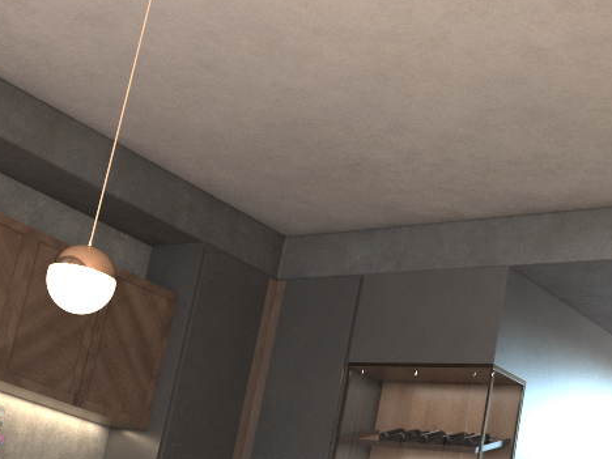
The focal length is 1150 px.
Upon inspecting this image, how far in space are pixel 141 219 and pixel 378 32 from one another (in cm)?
249

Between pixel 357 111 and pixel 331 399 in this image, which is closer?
pixel 357 111

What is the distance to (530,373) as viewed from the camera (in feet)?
21.6

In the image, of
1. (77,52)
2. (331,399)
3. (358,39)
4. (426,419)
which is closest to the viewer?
(358,39)

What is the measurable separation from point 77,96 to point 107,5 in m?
1.09

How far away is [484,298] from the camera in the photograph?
21.3 feet

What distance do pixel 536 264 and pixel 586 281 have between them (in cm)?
33

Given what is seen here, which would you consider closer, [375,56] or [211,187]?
[375,56]

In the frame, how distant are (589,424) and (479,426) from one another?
3.76 feet

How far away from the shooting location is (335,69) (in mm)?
5299

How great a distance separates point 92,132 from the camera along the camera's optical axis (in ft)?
21.3

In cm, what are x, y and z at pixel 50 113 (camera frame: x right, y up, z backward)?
(-140, 64, -628)

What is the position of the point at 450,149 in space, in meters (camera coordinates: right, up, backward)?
(0.72, 0.39, -5.89)

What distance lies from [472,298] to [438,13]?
89.0 inches

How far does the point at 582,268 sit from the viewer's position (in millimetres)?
6293

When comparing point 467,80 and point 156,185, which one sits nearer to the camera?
point 467,80

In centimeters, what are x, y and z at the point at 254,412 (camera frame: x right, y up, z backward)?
(-33, -116, -725)

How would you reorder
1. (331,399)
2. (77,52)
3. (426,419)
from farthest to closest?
(331,399) > (426,419) > (77,52)

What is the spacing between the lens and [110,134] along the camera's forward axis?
6.53m

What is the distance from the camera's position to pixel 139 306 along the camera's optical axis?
685 centimetres

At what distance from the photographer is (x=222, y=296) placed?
7157 mm

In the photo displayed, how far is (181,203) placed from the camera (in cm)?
698

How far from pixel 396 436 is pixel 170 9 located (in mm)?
2809
